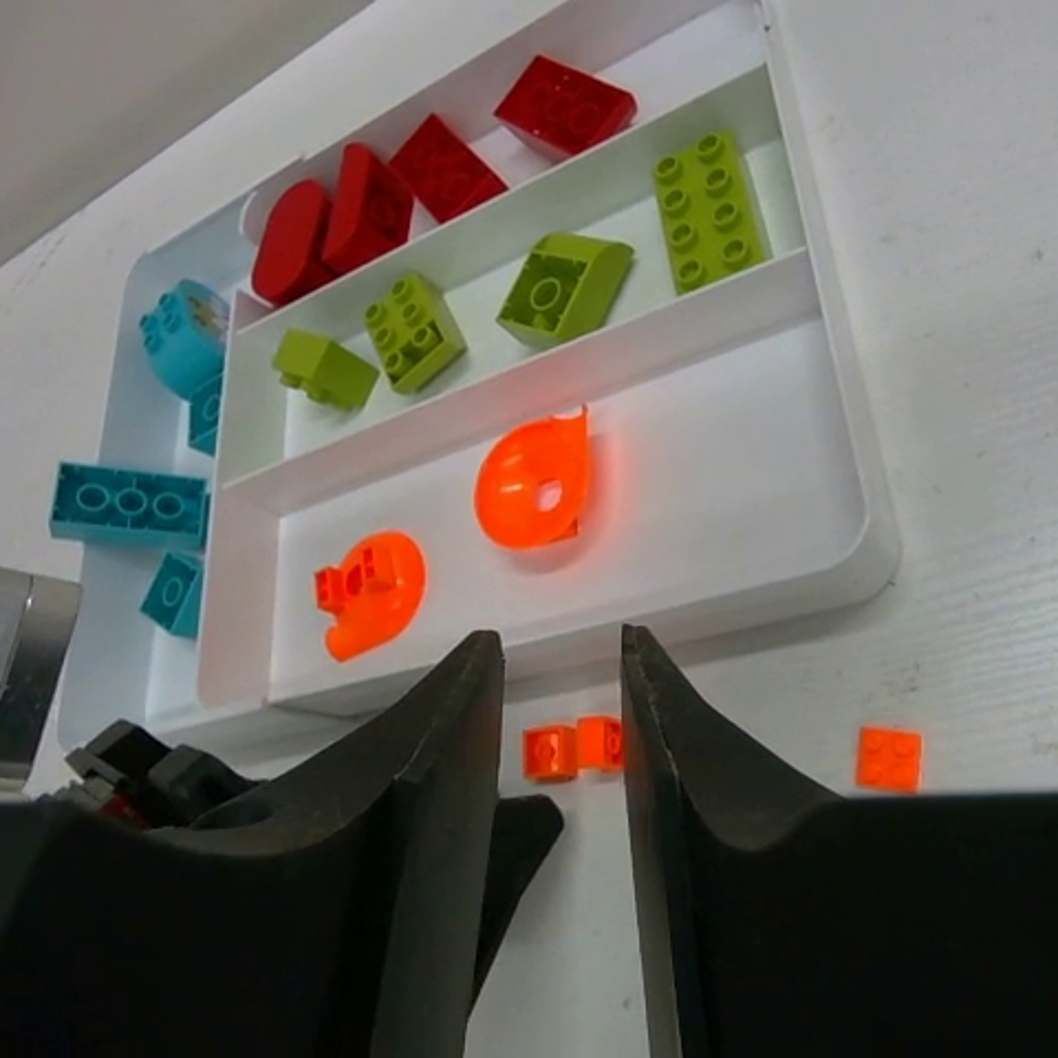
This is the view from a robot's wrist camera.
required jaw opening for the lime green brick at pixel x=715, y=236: 0.033 m
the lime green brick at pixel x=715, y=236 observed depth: 0.294 m
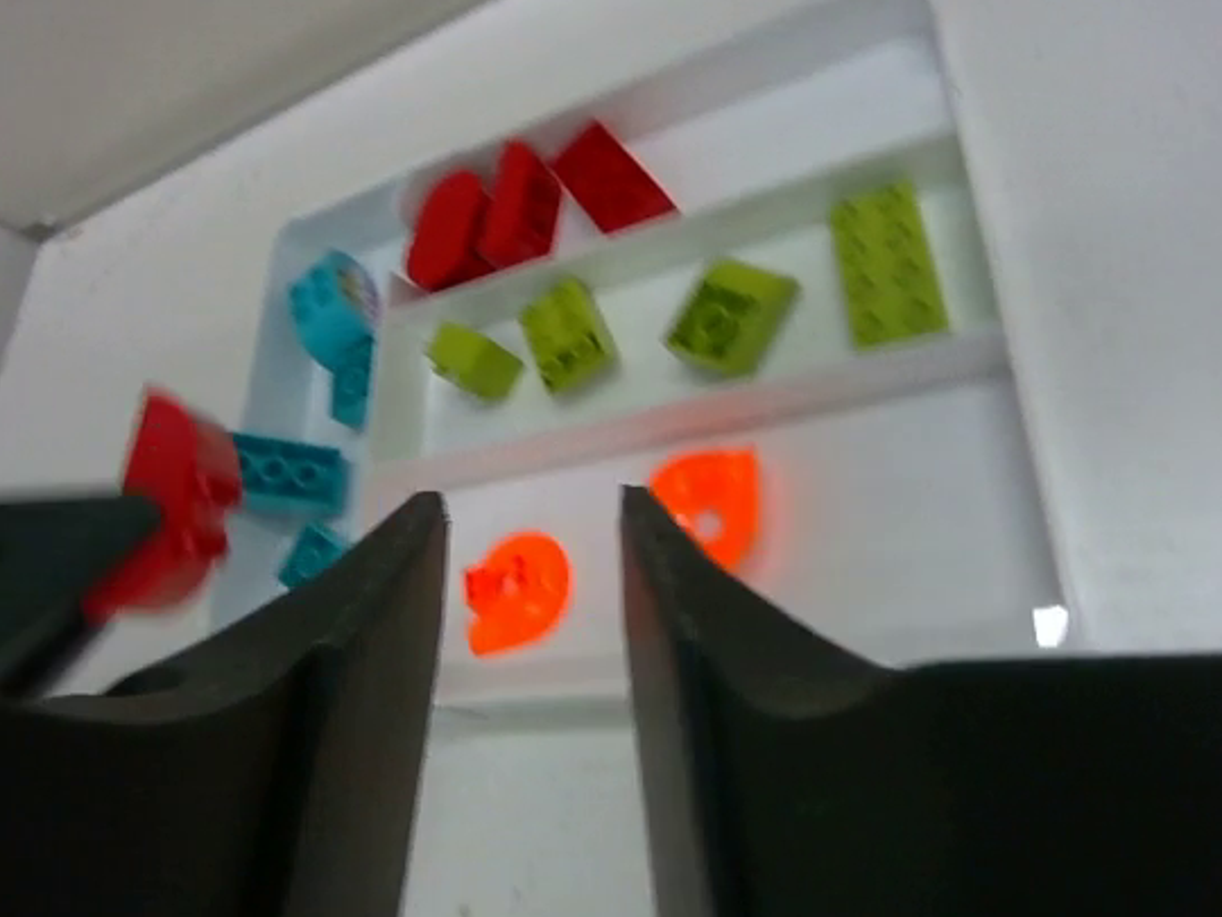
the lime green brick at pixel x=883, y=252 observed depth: 0.316 m
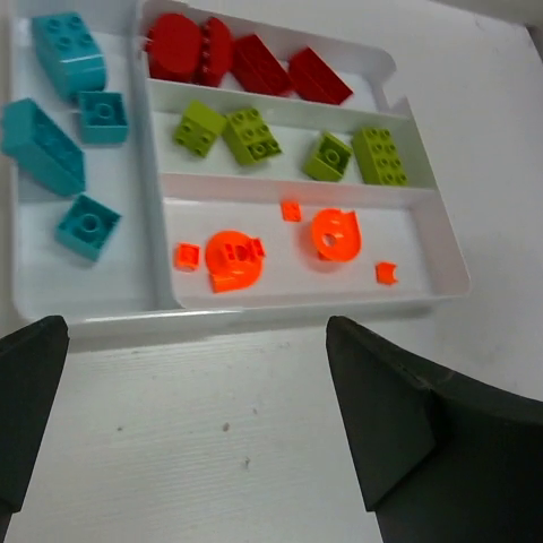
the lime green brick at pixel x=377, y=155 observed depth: 0.408 m
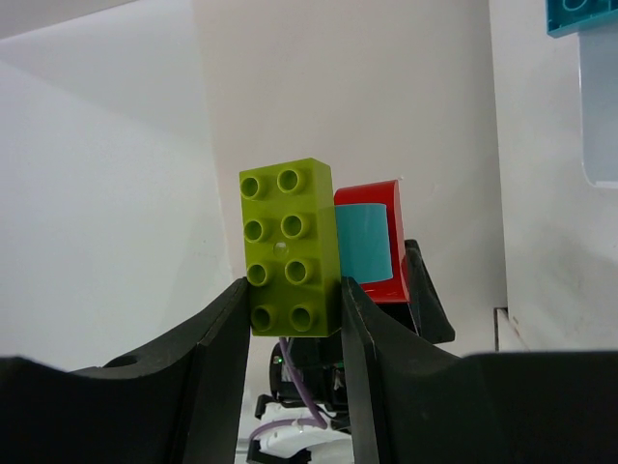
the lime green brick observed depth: 0.134 m
